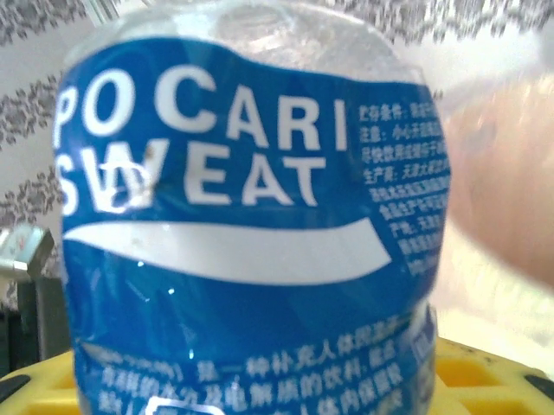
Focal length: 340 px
Operator: Checking: how far is the spot at x=448, y=33 from my camera right now?
Robot: 39.5 centimetres
Operator: Where along the depth axis is the spot at x=31, y=247, counting from the camera?
Robot: 28.3 centimetres
Operator: Of the spot at x=530, y=315 and the spot at x=499, y=163, which is a longer way from the camera?
Robot: The spot at x=499, y=163
Operator: ok so the spot at x=21, y=17 and the spot at x=467, y=24, which one is further away from the camera in this shot
Robot: The spot at x=21, y=17
